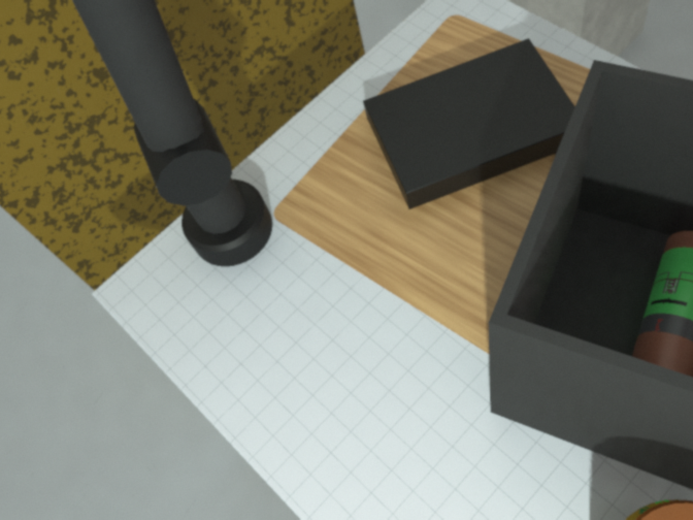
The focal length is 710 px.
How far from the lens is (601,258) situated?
0.574 metres

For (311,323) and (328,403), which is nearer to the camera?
(328,403)

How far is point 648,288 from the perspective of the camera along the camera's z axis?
554 millimetres

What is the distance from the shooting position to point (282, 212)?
65.7cm

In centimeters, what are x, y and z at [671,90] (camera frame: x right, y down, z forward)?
(20.6, -10.7, 44.4)

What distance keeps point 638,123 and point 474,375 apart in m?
0.220

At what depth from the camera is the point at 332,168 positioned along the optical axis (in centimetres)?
67.1

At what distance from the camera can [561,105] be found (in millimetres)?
624

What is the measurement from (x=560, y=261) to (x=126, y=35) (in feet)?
1.206

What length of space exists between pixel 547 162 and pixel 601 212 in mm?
73

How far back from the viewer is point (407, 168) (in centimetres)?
62.2

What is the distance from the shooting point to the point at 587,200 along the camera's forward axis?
1.912ft

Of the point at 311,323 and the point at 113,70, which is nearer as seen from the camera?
the point at 113,70

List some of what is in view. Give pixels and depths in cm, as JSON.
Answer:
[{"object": "box", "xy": [469, 122], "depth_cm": 63.4}, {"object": "bottle", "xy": [684, 302], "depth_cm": 49.5}]

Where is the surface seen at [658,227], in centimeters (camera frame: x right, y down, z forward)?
(25.4, -2.6, 57.1)

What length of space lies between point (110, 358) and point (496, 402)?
4.538 ft

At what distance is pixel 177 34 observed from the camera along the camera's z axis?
81.7 cm
